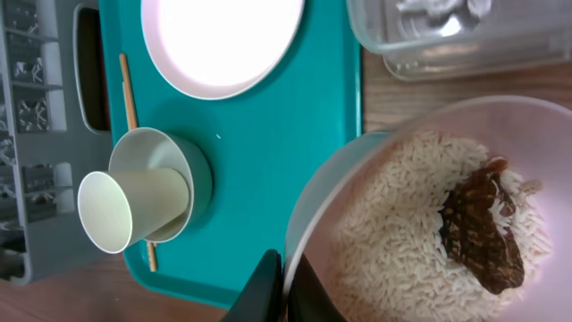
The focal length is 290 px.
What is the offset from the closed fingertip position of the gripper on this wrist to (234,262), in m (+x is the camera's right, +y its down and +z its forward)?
(-0.054, 0.079, 0.227)

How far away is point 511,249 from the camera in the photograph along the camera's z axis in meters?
0.13

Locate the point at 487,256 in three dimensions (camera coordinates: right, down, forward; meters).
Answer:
(0.091, 0.043, 0.128)

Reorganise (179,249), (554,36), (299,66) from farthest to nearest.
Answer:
(179,249) > (299,66) > (554,36)

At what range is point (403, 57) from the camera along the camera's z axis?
22.8cm

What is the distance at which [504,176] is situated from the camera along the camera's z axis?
0.433 feet

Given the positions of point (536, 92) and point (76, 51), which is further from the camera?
point (76, 51)

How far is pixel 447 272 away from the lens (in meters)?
0.13

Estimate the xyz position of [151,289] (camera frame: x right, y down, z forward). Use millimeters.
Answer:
(-161, 157, 350)

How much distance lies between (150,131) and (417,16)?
0.27m

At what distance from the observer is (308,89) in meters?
0.27

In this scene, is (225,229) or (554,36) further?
(225,229)

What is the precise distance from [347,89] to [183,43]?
0.18 metres

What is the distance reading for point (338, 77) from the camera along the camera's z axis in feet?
0.85

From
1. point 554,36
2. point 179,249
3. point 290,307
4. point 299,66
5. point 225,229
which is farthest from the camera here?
point 179,249

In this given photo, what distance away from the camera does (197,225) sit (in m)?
0.34

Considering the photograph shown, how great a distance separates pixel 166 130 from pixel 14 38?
6.75 inches

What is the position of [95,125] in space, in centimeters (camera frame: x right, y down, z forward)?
(-23.9, -4.3, 36.4)

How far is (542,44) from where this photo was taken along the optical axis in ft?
0.66

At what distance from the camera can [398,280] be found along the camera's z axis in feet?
0.43

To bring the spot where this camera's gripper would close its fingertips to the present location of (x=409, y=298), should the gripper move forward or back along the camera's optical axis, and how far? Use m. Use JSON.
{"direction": "forward", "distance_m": 0.035}

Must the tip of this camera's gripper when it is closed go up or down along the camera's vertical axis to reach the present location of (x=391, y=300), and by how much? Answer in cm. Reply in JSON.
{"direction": "down", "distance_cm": 2.8}

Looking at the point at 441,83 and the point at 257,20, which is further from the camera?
the point at 257,20

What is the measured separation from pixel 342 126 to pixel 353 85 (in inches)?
1.44

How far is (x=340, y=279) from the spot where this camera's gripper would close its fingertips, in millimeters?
47

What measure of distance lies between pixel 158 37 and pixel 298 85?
168mm

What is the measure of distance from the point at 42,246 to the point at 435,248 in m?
0.39
